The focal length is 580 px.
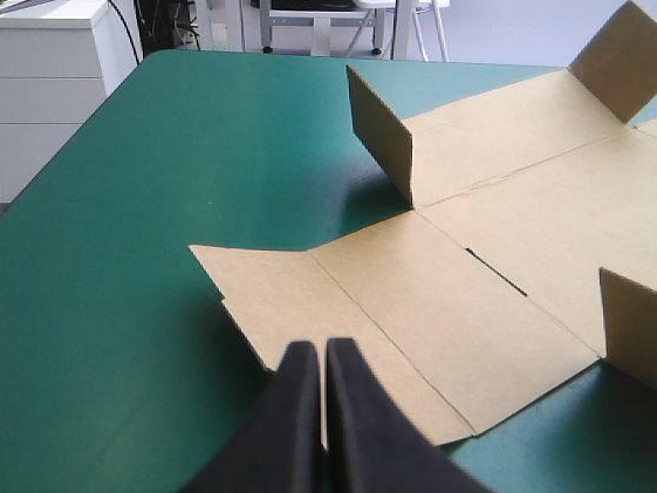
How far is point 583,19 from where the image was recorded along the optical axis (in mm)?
2744

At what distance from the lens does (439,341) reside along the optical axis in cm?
36.0

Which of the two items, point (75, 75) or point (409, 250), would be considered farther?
point (75, 75)

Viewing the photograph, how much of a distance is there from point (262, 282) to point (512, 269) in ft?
0.585

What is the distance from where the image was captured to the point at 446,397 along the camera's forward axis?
0.329 m

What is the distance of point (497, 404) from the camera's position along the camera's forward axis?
0.327m

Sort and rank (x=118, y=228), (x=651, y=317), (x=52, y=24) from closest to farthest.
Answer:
1. (x=651, y=317)
2. (x=118, y=228)
3. (x=52, y=24)

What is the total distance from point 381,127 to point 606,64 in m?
0.267

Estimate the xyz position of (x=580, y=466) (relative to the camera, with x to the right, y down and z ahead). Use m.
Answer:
(0.126, 0.110, 0.299)

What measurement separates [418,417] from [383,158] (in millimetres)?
226

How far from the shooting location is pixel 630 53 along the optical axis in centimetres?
53.5

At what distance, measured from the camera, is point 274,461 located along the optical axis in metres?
0.075

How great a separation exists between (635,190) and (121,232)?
0.420 meters

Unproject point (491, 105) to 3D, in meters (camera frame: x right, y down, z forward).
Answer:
(0.163, -0.141, 0.582)

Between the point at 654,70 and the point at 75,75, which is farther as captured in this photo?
the point at 75,75

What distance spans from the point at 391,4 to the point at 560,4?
1297 mm

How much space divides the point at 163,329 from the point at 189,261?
6.5 centimetres

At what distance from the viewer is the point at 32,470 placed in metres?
0.291

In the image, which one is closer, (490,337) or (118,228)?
(490,337)

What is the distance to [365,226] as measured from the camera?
44.9 cm

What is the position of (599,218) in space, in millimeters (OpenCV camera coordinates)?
(212, -22, 463)

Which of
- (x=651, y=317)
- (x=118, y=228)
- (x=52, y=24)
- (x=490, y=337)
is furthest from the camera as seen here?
(x=52, y=24)

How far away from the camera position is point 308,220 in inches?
17.83
